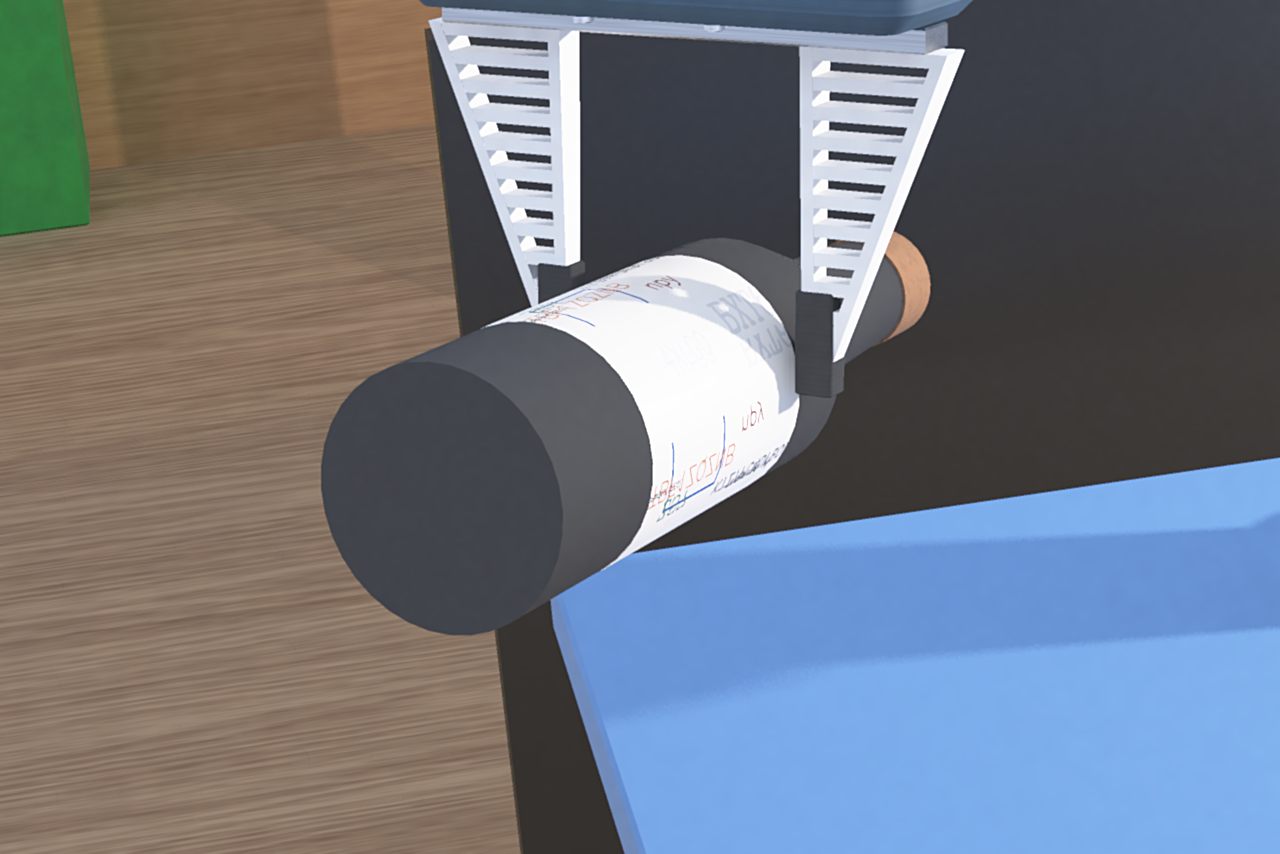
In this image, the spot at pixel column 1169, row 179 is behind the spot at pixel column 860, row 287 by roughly 0.709 metres.
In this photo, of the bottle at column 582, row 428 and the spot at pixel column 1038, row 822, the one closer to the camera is the bottle at column 582, row 428.
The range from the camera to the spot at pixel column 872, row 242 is 0.717 metres.
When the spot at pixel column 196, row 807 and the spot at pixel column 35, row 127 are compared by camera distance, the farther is the spot at pixel column 35, row 127.
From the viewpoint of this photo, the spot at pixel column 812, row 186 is 0.720 metres away.
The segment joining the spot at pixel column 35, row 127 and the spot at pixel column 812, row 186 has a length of 2.956 metres.
